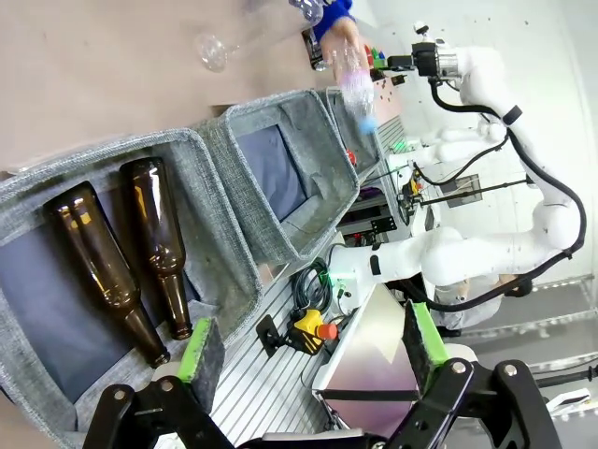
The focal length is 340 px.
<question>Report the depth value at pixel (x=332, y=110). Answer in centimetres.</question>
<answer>roughly 89.1 cm</answer>
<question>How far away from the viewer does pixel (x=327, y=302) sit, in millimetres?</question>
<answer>roughly 922 mm</answer>
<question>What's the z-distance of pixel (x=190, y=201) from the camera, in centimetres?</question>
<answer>roughly 37.7 cm</answer>
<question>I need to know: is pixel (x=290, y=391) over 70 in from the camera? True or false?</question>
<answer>false</answer>
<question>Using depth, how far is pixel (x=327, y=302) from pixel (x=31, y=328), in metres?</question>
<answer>roughly 0.776 m</answer>
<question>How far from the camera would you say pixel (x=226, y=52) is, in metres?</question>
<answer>roughly 0.527 m</answer>
